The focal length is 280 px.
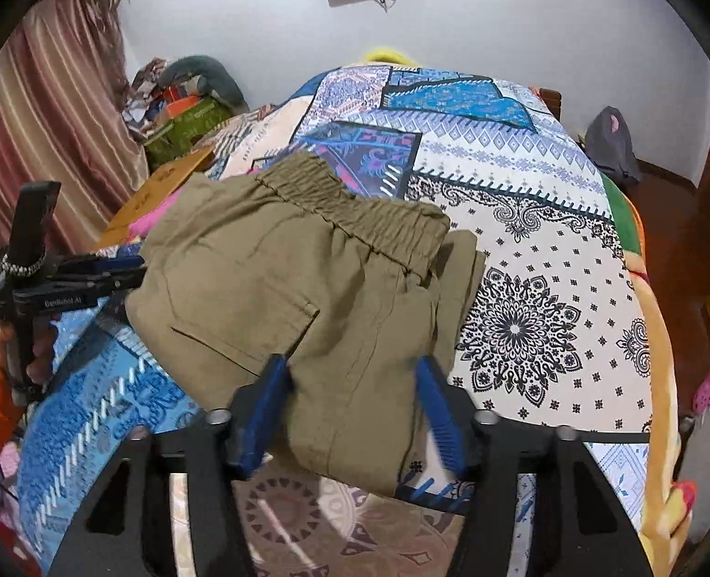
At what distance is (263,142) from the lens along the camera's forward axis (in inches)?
20.41

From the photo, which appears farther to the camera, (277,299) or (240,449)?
(277,299)

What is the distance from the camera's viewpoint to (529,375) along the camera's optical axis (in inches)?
5.74

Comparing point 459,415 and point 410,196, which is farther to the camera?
point 410,196

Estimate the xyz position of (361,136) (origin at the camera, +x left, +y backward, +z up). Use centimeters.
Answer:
(-0.8, -29.3, 17.3)

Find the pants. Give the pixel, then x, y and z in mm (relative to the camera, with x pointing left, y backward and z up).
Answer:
(290, 282), at (35, -150, 3)

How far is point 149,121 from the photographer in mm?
1222

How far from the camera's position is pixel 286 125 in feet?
1.715

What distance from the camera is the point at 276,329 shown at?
0.135 metres

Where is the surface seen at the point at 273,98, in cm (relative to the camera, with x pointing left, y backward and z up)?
(47.6, -137.9, 113.3)

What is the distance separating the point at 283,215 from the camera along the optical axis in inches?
7.33

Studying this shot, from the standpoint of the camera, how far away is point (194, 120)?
1233 mm

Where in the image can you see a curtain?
(59, 116)

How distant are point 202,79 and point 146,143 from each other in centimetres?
53.3

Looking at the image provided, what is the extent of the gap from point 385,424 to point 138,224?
0.518 m

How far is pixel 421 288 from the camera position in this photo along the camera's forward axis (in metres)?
0.167

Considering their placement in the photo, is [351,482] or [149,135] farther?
[149,135]

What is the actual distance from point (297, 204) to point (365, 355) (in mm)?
120

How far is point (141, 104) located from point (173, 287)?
79.16 inches
